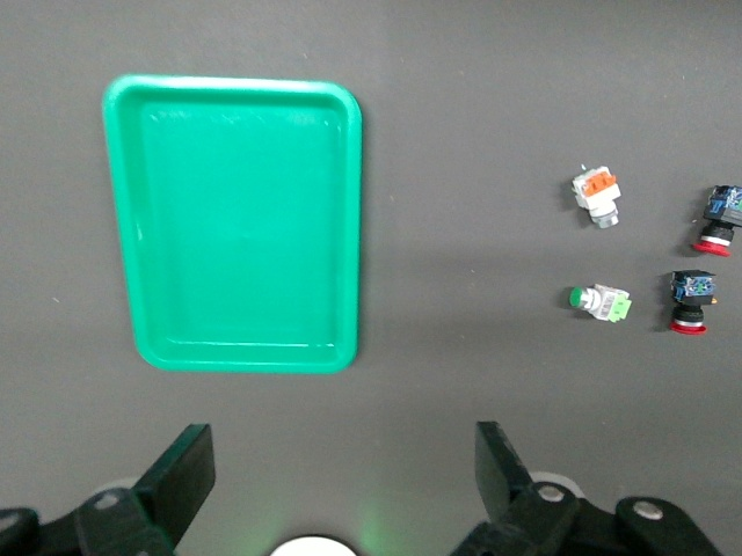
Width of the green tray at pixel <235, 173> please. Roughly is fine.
Just about 262 mm.
